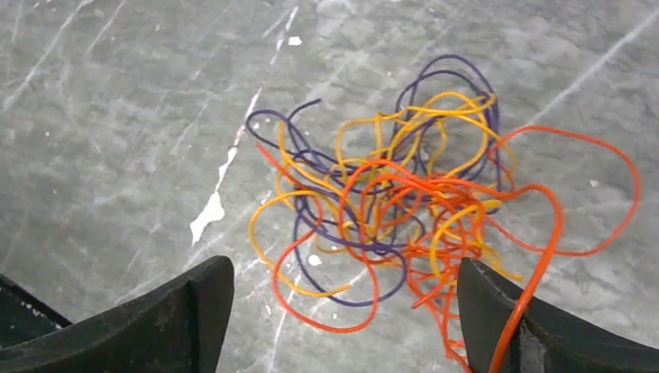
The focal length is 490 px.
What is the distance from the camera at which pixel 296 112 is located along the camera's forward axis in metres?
0.32

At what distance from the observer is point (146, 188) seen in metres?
0.35

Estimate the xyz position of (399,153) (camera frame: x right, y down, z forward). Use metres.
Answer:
(0.043, -0.020, 0.297)

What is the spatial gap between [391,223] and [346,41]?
0.12 metres

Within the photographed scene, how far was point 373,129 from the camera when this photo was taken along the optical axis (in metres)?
0.30

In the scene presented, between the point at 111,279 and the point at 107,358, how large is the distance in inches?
12.21

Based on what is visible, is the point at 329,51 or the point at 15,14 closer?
the point at 329,51

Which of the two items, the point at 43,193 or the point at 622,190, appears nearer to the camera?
the point at 622,190

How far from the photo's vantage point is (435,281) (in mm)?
288

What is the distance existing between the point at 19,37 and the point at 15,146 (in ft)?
0.28

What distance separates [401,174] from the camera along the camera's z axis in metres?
0.29

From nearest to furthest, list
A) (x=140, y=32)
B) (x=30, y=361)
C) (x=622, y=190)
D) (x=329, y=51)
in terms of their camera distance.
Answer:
(x=30, y=361), (x=622, y=190), (x=329, y=51), (x=140, y=32)

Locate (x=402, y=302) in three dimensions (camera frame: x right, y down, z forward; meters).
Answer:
(0.045, 0.071, 0.294)

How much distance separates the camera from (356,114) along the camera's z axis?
1.009 ft

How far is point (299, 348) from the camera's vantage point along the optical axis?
31.4 cm

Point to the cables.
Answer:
(394, 201)

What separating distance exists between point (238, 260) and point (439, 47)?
18.7cm

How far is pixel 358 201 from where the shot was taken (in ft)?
0.99
